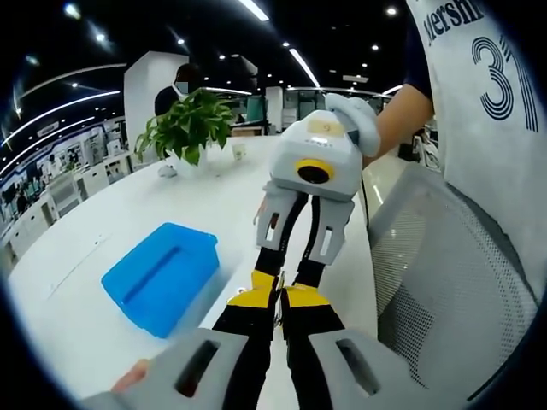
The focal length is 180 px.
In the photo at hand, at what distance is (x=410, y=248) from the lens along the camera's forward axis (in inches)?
8.46

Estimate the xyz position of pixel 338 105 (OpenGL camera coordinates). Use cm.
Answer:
(4.9, 8.0, -12.1)

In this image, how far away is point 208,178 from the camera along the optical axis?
63.0cm

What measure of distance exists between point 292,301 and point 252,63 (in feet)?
6.817

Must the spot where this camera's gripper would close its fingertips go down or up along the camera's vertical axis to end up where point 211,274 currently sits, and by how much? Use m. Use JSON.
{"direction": "down", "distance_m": 0.045}

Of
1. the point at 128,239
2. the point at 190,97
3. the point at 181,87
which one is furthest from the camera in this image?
the point at 181,87

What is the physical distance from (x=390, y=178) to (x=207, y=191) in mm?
3364

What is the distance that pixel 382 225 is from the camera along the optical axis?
0.302 metres

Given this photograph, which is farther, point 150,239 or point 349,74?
point 349,74

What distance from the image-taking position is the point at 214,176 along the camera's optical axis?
0.643 m

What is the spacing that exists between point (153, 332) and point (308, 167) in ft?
0.762

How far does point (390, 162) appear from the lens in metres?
3.829

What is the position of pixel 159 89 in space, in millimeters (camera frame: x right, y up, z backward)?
(-2084, 2073, -2196)

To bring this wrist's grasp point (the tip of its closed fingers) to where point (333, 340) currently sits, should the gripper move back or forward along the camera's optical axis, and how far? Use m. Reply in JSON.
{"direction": "back", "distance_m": 0.066}

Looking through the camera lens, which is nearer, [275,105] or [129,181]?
[129,181]

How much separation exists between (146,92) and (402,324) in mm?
3833

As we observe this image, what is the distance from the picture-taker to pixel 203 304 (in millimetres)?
198

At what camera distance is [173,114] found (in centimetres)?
51.1

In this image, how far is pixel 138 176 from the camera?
76.4 centimetres

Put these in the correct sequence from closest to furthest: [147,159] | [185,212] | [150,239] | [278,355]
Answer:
1. [278,355]
2. [150,239]
3. [185,212]
4. [147,159]

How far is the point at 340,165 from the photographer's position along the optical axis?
111 millimetres

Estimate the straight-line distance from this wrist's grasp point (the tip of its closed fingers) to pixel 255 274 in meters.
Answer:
0.042

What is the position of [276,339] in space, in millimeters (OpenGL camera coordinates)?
(0, -148, -159)

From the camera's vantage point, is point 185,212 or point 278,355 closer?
point 278,355

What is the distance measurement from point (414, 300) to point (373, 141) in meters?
0.224

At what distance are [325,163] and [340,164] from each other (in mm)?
10

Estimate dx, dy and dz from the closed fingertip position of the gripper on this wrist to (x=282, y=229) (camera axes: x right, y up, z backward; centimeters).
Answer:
(0.2, 3.7, -4.7)
